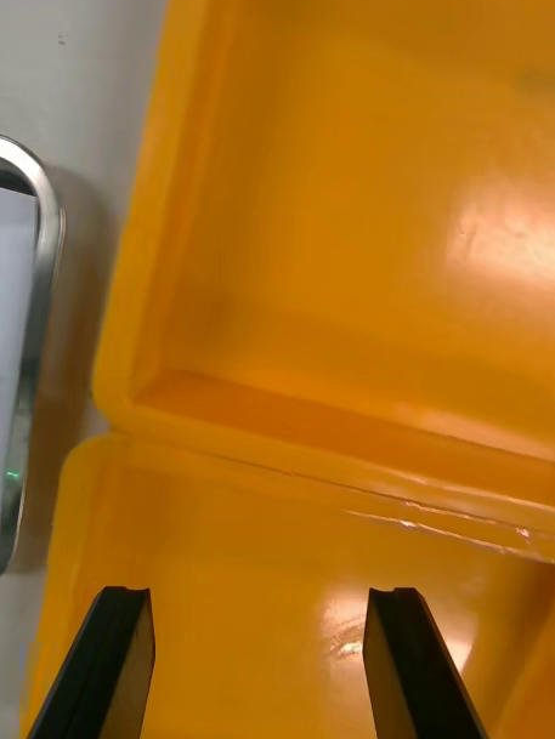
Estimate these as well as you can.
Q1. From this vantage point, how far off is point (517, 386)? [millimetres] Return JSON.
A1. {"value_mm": 297}

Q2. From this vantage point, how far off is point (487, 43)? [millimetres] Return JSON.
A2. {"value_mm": 253}

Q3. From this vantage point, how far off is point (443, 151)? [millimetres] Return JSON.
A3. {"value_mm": 264}

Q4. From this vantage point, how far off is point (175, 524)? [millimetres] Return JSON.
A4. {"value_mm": 306}

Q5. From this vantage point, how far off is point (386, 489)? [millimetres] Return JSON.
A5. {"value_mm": 238}

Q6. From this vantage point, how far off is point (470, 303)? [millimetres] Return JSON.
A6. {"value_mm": 284}

